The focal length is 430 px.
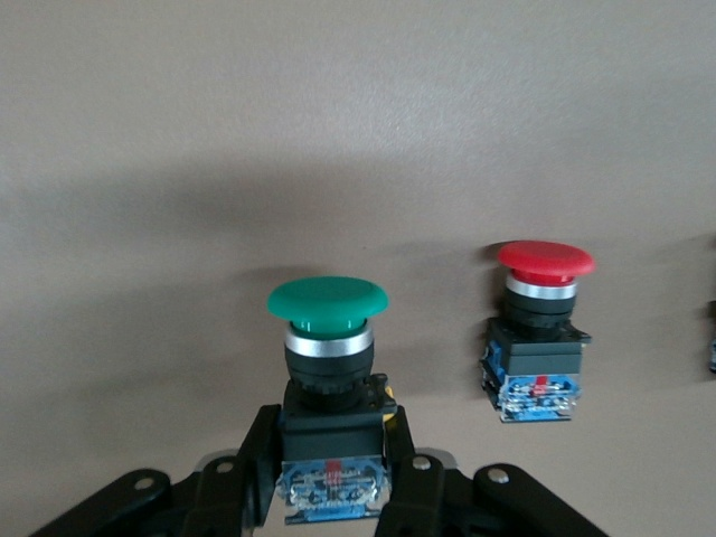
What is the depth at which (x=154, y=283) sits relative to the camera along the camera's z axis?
0.191 meters

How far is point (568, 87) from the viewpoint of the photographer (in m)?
0.180

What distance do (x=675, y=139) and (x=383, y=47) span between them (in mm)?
134

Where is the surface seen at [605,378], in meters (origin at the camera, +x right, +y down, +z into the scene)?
(0.124, 0.055, 0.217)

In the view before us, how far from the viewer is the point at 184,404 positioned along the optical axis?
206 millimetres

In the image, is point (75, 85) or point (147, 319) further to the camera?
point (147, 319)

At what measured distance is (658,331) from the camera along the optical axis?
212mm

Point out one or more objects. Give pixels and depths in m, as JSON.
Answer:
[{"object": "green-capped button", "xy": [327, 324], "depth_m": 0.131}, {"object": "red-capped button", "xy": [543, 324], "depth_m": 0.178}]

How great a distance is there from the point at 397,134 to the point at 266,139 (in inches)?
2.14

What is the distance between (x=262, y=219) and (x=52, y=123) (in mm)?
91

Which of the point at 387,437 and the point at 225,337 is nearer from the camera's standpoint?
the point at 387,437

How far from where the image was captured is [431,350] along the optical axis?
0.679 ft

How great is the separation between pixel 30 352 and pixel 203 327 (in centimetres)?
7.9

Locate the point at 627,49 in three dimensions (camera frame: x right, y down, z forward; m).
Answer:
(0.111, -0.092, 0.178)

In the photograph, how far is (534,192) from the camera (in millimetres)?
191

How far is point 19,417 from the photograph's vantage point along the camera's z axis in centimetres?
20.3

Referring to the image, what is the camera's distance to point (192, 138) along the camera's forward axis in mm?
176

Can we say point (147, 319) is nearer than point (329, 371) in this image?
No
